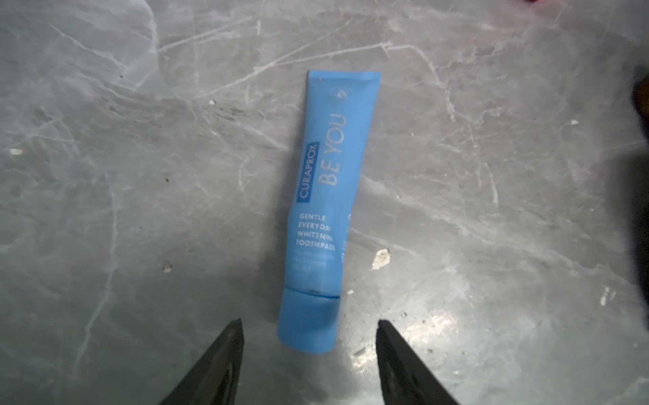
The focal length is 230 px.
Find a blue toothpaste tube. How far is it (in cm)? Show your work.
Position in the image: (341, 95)
Edges: (298, 349), (345, 72)
Span in pixels = sqrt((345 - 298)^2 + (349 - 72)^2) = 281 px
Actual span ≈ 15.3 cm
Distance from the camera = focal length * actual span / span in pixels = 230 * 15.3 / 281 = 12.5 cm
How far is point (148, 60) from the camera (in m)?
0.14
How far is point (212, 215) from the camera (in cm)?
12.9
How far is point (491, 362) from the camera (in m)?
0.13
